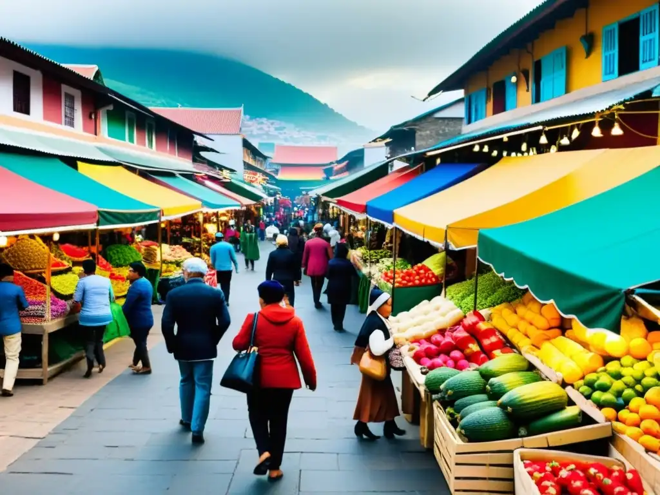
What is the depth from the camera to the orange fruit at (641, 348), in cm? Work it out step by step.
Edge pixels: (628, 348), (652, 348)
Physical size parallel to the image plane ≈ 19.0 cm
Size in pixels = 652 − 628 = 24 px
Focal length ≈ 600 px
Depth = focal length × physical size ÷ size in pixels = 600 × 19.0 ÷ 24 = 475.0 cm
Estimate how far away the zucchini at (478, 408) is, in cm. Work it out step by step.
Edge pixels: (458, 417), (496, 401)
Physical size parallel to the image plane ≈ 33.7 cm
Size in pixels = √((496 − 458)² + (417 − 401)²) = 41 px
Depth = focal length × physical size ÷ size in pixels = 600 × 33.7 ÷ 41 = 493.2 cm
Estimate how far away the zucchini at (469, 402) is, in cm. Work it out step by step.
Edge pixels: (452, 411), (486, 394)
Physical size parallel to the image plane ≈ 32.5 cm
Size in pixels = √((486 − 452)² + (411 − 394)²) = 38 px
Depth = focal length × physical size ÷ size in pixels = 600 × 32.5 ÷ 38 = 513.2 cm
